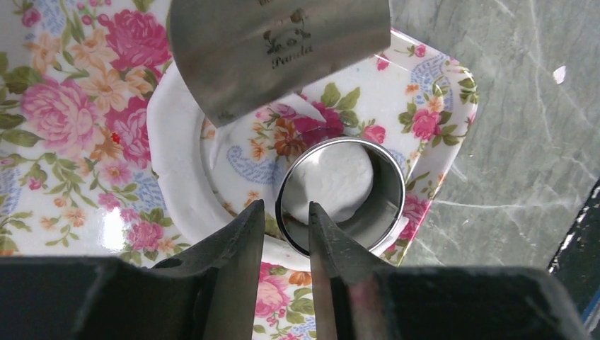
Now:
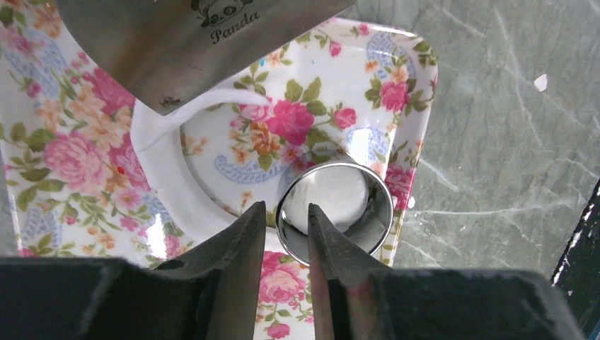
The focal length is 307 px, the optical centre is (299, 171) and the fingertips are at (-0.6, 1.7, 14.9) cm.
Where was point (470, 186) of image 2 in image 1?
[479, 177]
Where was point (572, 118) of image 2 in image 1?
[581, 116]
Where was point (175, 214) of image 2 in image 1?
[173, 207]
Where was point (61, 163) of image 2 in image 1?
[41, 114]
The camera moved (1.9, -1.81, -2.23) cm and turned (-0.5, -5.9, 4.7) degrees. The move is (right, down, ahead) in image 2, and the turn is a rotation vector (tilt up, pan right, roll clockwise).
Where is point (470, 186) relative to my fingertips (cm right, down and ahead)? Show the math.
Same point in image 1: (479, 177)
Lens distortion: small
Corrected for the turn = (479, 177) rotated by (0.5, 5.9, -4.7) degrees = (524, 157)
Parallax in x = 524 - 470 = 54 px
Pixels from centre = 524 - 299 = 225 px
Depth = (focal length * move right - pixels from centre * move ahead) / parallax = (307 * 1.9 - 225 * (-2.23)) / 54 = (583.3 - (-501.75)) / 54 = 1085.05 / 54 = 20.1 cm
Right of the camera: about 11.4 cm
Down from the camera: about 1.0 cm
From the fingertips = (right, down, depth) - fingertips = (11.4, 1.0, 20.1) - (-0.6, 1.7, 14.9) = (12.0, -0.7, 5.2) cm
Between the fingers? no
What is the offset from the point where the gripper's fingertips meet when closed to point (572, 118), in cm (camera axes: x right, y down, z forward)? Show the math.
Same point in image 1: (581, 116)
Lens distortion: small
Corrected for the turn = (581, 116) rotated by (0.5, 5.9, -4.7) degrees = (640, 80)
Parallax in x = 640 - 572 = 68 px
Pixels from centre = 640 - 299 = 341 px
Depth = (focal length * move right - pixels from centre * move ahead) / parallax = (307 * 1.9 - 341 * (-2.23)) / 68 = (583.3 - (-760.43)) / 68 = 1343.73 / 68 = 19.8 cm
Right of the camera: about 17.9 cm
Down from the camera: about -3.5 cm
From the fingertips = (right, down, depth) - fingertips = (17.9, -3.5, 19.8) - (-0.6, 1.7, 14.9) = (18.5, -5.2, 4.9) cm
Between the fingers? no
